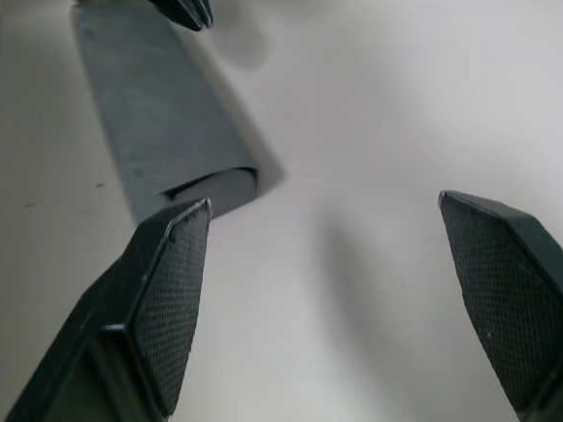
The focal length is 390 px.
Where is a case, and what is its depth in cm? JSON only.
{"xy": [161, 121], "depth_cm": 18.7}
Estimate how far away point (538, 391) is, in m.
0.063
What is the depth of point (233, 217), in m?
0.192
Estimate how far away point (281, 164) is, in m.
0.209
